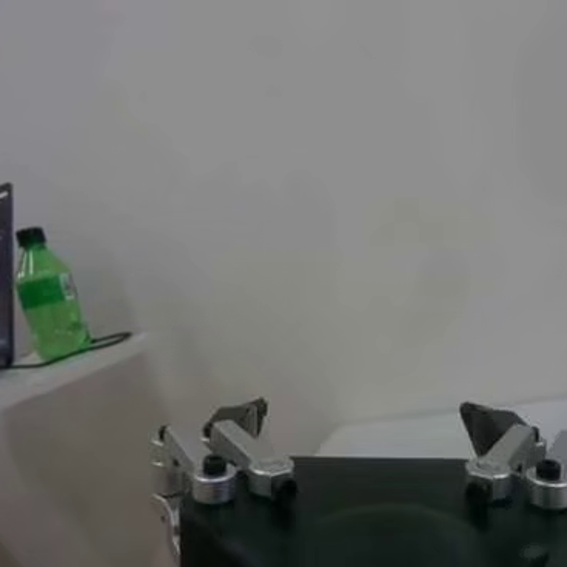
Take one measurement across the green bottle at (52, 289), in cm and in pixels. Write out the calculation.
Real span ~ 6.4 cm
Edges: (21, 300), (73, 283)
Span in pixels = sqrt((73 - 21)**2 + (300 - 283)**2) = 55 px
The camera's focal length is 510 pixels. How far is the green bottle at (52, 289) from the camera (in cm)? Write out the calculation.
Depth = focal length * real span / span in pixels = 510 * 6.4 / 55 = 59.3 cm
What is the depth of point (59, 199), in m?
0.86
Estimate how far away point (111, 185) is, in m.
0.82
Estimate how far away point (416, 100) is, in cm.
64.1
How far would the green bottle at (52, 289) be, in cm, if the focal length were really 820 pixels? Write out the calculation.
Depth = focal length * real span / span in pixels = 820 * 6.4 / 55 = 95.4 cm
